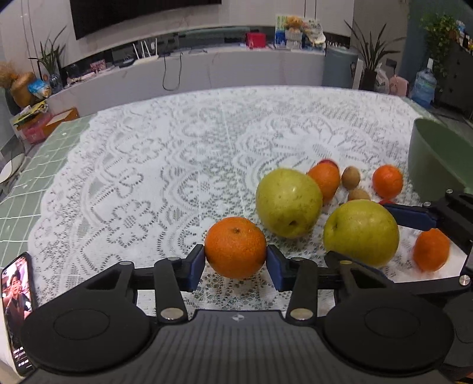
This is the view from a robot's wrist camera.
1. What depth does the camera see the tangerine at?
[1] 8.2 inches
[2] 5.2 inches
[3] 12.8 inches
[4] 3.4 inches
[2] 5.2 inches
2. How much is the width of the tangerine?
[1] 0.4 inches
[2] 3.2 inches
[3] 0.8 inches
[4] 1.6 inches
[4] 1.6 inches
